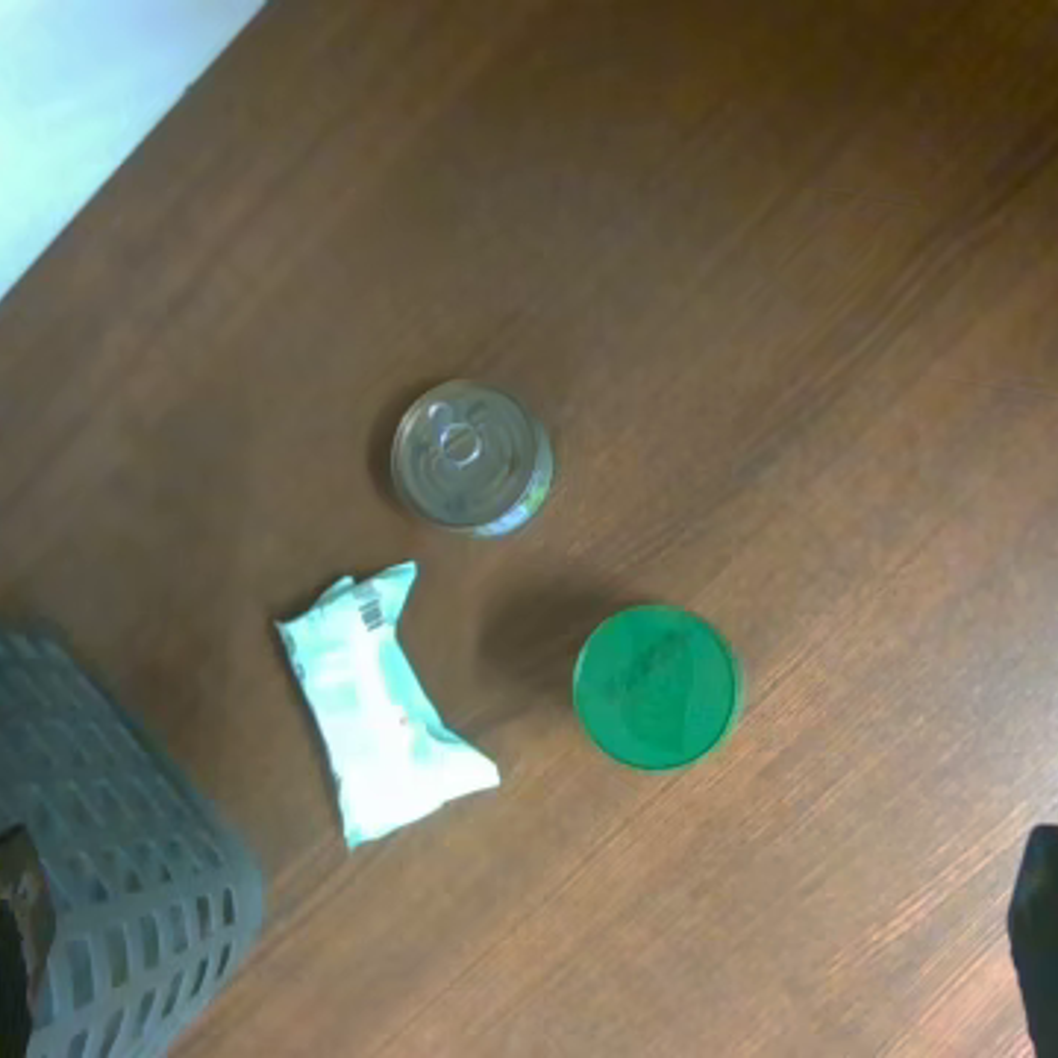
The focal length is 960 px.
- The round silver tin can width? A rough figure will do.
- 8 cm
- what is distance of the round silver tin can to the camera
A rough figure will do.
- 47 cm
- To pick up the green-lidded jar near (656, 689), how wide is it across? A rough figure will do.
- 7 cm
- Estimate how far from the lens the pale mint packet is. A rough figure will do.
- 45 cm
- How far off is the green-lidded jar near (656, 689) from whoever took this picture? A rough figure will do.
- 38 cm
